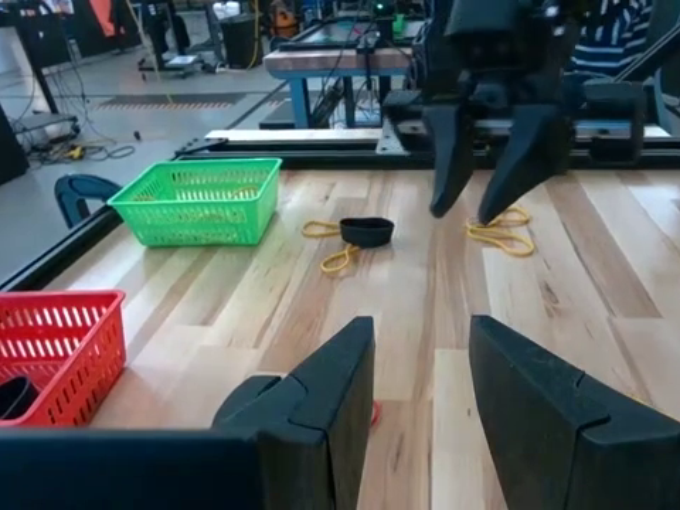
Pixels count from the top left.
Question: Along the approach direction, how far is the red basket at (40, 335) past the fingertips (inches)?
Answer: 7.5 inches in the pointing direction.

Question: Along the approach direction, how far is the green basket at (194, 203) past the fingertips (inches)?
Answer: 13.1 inches in the pointing direction.

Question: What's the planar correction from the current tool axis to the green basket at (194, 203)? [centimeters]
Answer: It's 19.4 centimeters left and 4.4 centimeters down.

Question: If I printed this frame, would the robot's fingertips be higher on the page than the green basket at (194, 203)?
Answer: No.

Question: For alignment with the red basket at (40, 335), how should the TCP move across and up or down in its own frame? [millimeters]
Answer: Move 259 millimeters left and 107 millimeters down.

